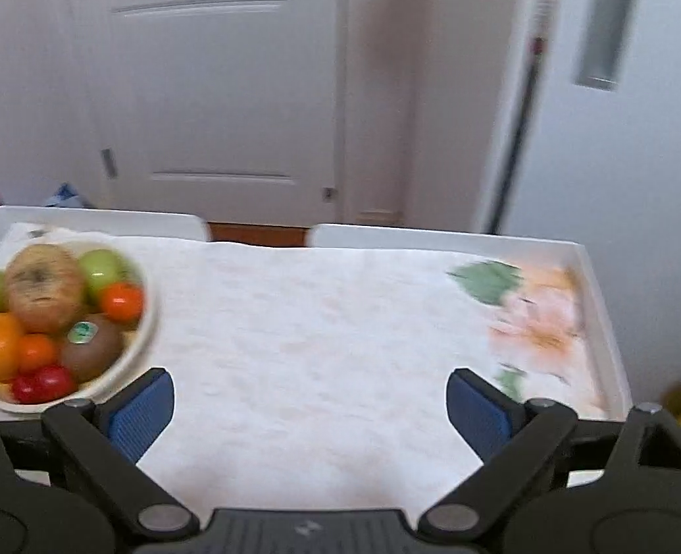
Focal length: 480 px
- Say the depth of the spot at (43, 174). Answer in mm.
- I'd say 1200 millimetres.
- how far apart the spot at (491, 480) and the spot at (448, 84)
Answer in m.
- About 0.75 metres, straight-line.
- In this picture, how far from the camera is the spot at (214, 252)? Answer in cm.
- Roughly 48 centimetres.
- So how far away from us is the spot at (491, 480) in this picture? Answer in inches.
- The spot at (491, 480) sits about 3 inches away.
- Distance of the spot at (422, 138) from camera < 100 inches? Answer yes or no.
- yes
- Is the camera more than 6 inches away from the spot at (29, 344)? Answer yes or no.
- yes
